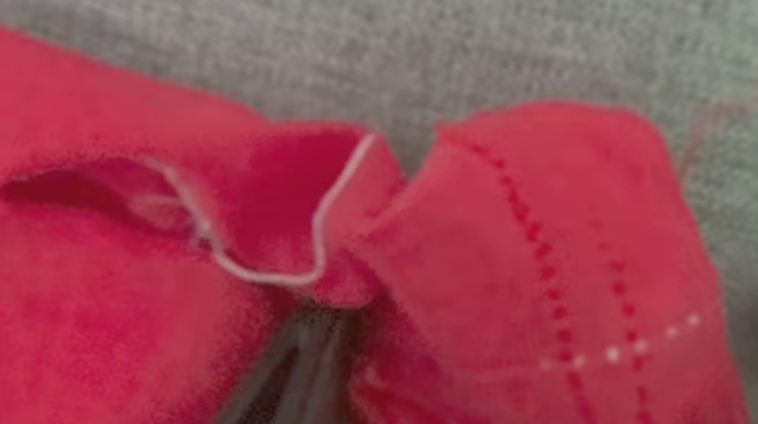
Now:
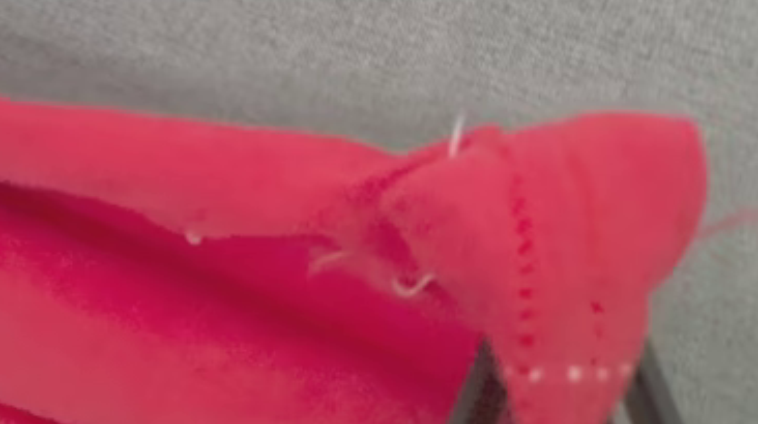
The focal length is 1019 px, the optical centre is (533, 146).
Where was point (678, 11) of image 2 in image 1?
out of view
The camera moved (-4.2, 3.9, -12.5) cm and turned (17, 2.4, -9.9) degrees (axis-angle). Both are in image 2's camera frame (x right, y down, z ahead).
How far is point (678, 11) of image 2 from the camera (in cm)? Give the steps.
Match in image 1: out of view, so can't triangulate
Depth by eye ~ 22.8 cm
